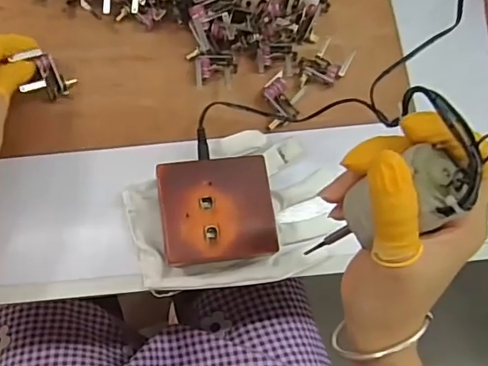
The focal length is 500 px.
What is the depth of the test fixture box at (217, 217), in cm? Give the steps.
Opposite edges: (160, 216), (272, 203)
True size ~ 8.7 cm
Size in pixels = sqrt((272 - 160)**2 + (216 - 203)**2) = 113 px
Distance = focal length * true size / size in pixels = 500 * 8.7 / 113 = 38.5 cm
